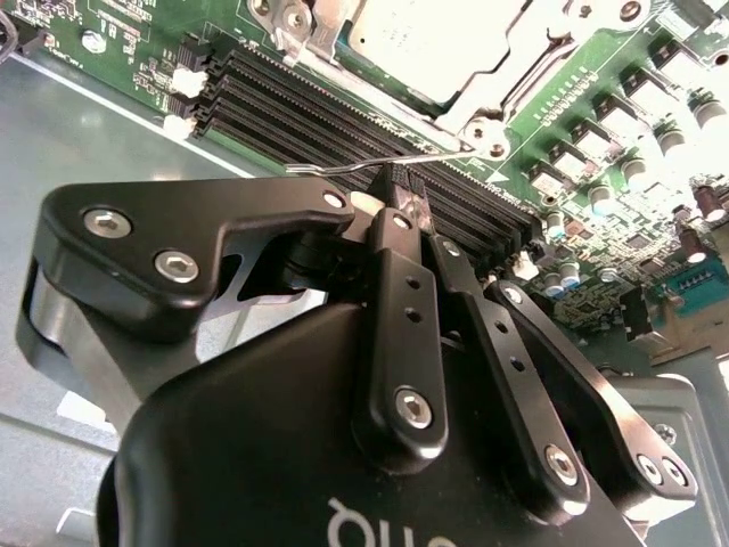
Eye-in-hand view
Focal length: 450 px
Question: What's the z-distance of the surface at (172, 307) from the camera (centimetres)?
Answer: Roughly 7.0 cm

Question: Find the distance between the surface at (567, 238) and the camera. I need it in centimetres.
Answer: Roughly 19.5 cm

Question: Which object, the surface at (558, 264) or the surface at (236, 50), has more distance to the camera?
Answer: The surface at (558, 264)

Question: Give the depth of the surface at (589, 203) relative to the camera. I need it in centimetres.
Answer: Roughly 18.0 cm

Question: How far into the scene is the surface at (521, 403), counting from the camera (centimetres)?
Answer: Roughly 8.1 cm

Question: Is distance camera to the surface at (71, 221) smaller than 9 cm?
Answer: Yes

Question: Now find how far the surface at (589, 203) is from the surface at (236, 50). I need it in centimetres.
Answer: Roughly 14.6 cm

